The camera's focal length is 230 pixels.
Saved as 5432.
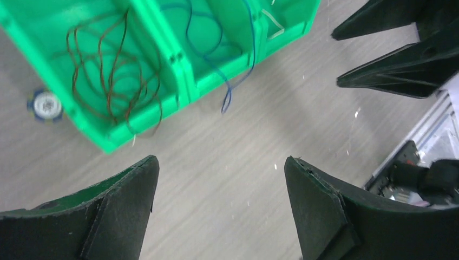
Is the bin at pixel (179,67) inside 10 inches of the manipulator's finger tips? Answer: Yes
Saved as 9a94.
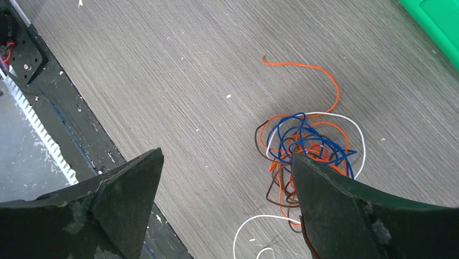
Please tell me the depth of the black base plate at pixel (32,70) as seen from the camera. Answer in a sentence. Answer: Measured from the camera, the black base plate at pixel (32,70) is 15.3 inches away.
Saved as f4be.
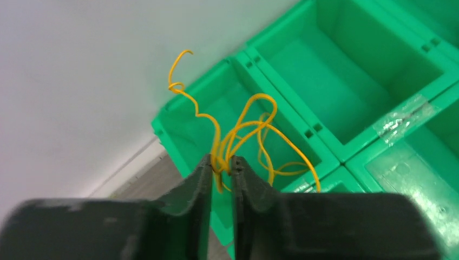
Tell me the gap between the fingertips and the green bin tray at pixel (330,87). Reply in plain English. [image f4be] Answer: Straight-line range from the fingertips to the green bin tray at pixel (330,87): 7.8 inches.
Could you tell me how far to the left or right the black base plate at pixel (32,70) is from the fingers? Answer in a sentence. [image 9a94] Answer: Measured sideways from the fingers, the position of the black base plate at pixel (32,70) is 13.0 inches left.
